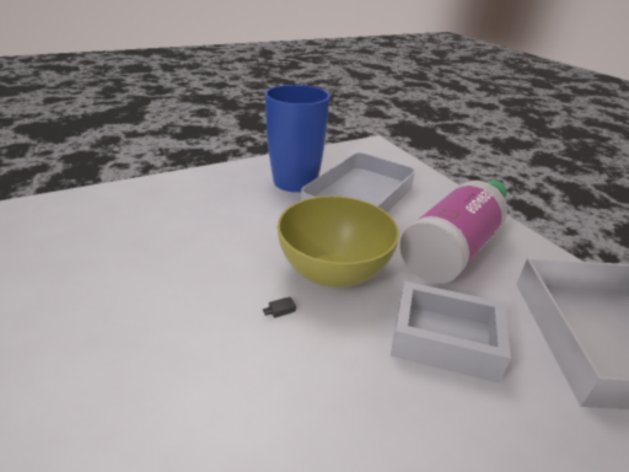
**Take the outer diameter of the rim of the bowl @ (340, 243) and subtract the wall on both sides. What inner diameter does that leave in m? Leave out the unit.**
0.110

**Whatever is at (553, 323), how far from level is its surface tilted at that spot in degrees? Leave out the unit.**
90

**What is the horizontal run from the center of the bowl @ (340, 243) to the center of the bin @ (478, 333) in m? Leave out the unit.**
0.127

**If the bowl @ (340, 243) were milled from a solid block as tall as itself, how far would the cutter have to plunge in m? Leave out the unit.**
0.053

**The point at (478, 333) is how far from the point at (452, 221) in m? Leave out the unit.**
0.104

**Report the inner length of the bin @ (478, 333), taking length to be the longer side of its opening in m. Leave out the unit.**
0.069

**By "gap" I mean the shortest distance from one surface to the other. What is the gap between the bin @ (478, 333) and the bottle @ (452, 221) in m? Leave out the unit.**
0.032

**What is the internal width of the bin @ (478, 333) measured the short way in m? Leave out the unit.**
0.046

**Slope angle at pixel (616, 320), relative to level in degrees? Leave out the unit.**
0

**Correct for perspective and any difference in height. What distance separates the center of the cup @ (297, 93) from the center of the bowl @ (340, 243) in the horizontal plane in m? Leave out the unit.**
0.196

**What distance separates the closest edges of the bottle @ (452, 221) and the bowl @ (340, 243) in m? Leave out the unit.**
0.011

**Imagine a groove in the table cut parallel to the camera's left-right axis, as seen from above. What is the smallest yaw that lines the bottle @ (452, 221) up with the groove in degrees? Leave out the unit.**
50

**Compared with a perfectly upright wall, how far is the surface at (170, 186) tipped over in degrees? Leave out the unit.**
90

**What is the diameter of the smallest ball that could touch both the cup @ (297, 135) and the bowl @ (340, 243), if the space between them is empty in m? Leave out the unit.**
0.101

